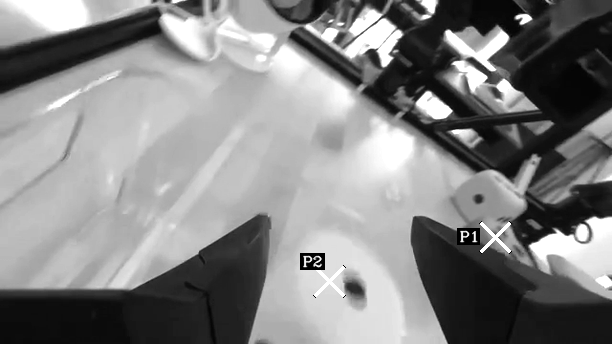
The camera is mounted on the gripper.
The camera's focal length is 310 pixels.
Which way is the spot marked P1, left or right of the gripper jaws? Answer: right
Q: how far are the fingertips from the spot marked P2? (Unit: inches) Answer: approx. 7.8 inches
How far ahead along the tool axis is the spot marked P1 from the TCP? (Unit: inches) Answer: approx. 8.3 inches
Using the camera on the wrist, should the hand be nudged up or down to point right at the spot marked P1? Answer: down
